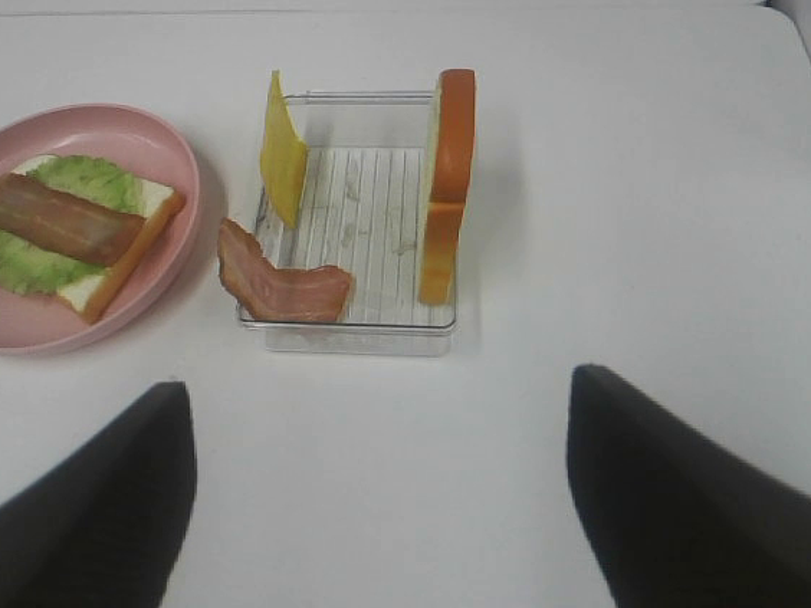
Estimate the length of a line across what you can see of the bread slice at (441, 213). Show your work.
Actual span ≈ 14.7 cm
Edge pixels: (430, 304), (460, 69)
Span in the image = sqrt((460 - 430)^2 + (304 - 69)^2) = 237 px
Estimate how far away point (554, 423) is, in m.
0.427
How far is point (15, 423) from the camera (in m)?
0.452
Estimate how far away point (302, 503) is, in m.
0.412
